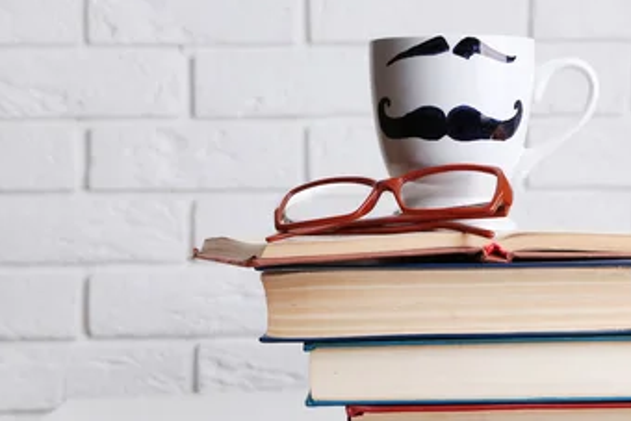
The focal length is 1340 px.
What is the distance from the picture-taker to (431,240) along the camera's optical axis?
2.17 feet

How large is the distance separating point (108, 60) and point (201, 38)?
0.10 meters

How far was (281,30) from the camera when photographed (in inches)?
57.7

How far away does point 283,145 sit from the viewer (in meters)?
1.46

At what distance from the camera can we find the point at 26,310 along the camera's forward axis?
1479 millimetres

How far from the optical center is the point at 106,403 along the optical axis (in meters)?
1.20

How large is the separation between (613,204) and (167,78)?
51cm

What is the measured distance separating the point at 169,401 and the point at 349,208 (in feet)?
1.12

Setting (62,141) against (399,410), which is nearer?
(399,410)

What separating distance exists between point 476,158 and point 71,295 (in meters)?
0.79

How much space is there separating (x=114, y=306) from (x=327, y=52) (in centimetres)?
36

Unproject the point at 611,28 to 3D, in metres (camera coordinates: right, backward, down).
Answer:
(0.32, -1.46, -0.20)

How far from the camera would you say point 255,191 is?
147 cm

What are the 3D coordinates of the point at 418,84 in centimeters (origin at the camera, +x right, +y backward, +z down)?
(6, -78, -7)

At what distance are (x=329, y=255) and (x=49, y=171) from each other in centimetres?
86

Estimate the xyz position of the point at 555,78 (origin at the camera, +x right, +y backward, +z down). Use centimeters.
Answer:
(26, -145, -14)

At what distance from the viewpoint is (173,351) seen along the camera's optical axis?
1.48 meters

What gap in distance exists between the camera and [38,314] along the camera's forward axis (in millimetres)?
1479

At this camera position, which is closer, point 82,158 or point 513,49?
point 513,49

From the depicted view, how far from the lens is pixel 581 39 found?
4.79ft
